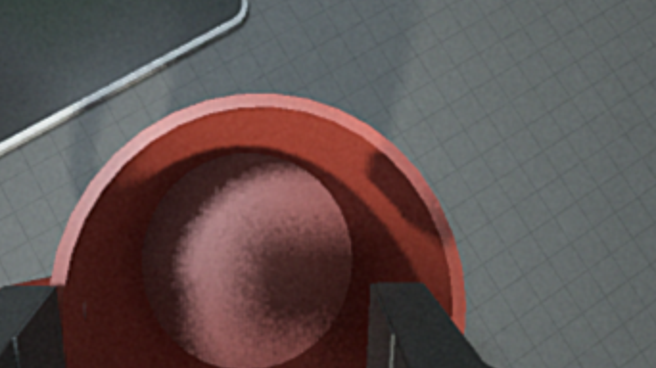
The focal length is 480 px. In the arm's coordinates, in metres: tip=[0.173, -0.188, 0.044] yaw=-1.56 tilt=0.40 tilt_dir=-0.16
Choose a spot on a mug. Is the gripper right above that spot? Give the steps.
Mug: at (240, 298)
Going straight down, the gripper lands at: (223, 272)
Offset right in the image ≈ 0.007 m
Offset up in the image ≈ -0.009 m
Image right, in the arm's axes = (cos(yaw), sin(yaw)) = (cos(-1.56), sin(-1.56)) = (0.011, -1.000)
Image up, in the arm's axes = (-sin(yaw), cos(yaw)) = (1.000, 0.011)
Move = offset right * image right + offset up * image up = 0.007 * (0.011, -1.000) + (-0.009) * (1.000, 0.011) = (-0.009, -0.007) m
Goal = tip + move = (0.173, -0.188) + (-0.009, -0.007) = (0.164, -0.195) m
Distance to move = sqrt((-0.009)^2 + (-0.007)^2) = 0.011 m
Lined up (within 0.02 m)? 0.011 < 0.02, so yes
